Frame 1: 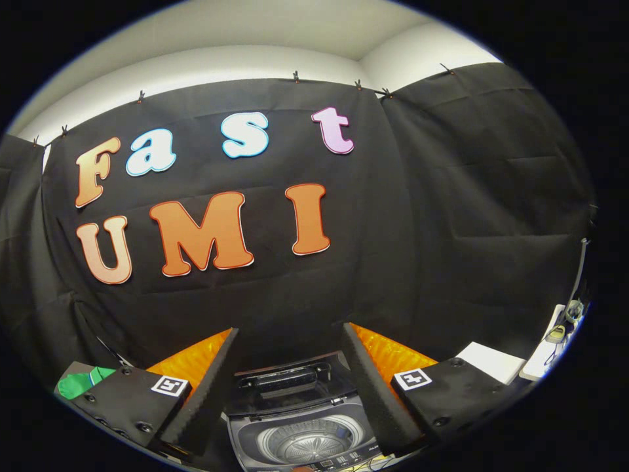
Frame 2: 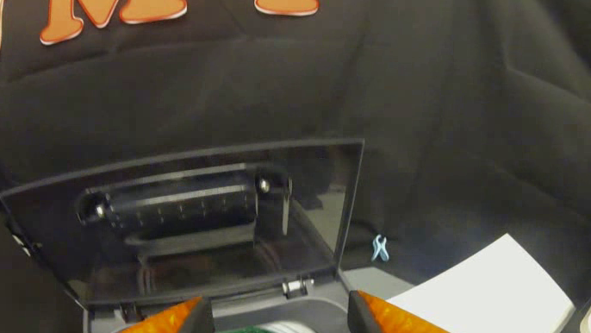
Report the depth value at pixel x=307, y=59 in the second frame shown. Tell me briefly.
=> Somewhere near 694 mm.
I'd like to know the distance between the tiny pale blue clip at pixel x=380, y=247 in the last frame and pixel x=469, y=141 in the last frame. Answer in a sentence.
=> My estimate is 671 mm.
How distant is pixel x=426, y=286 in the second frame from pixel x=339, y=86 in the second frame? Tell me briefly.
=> Somewhere around 643 mm.
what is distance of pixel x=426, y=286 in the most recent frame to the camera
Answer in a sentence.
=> It's roughly 500 mm from the lens.
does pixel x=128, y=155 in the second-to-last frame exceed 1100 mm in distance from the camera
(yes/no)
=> no
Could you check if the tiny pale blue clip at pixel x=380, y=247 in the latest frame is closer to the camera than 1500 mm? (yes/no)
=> yes
